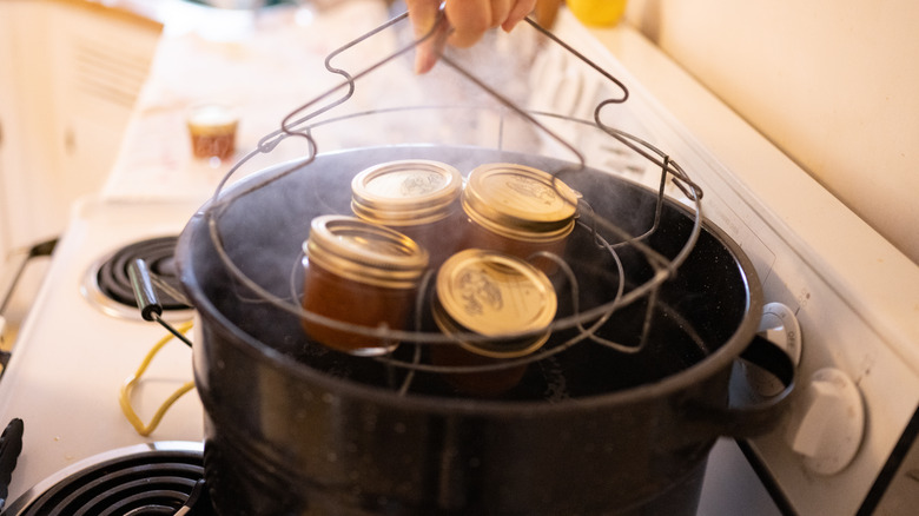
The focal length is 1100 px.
The depth of the gold jar lid at [364, 252] is 0.630 m.
The estimated depth of the jar with dark contents at [490, 317] from the camera is 0.650 m.
The jar with dark contents at [490, 317] lies at a distance from the yellow cord at [137, 378] of about 0.385 m.
Looking through the camera, the pot rim at [487, 404] is about 0.552 m away.
For the spot at pixel [180, 187] versus the yellow cord at [137, 378], the deeper object is the spot at pixel [180, 187].
The range from the camera to the spot at pixel [782, 278] is 0.717 m.
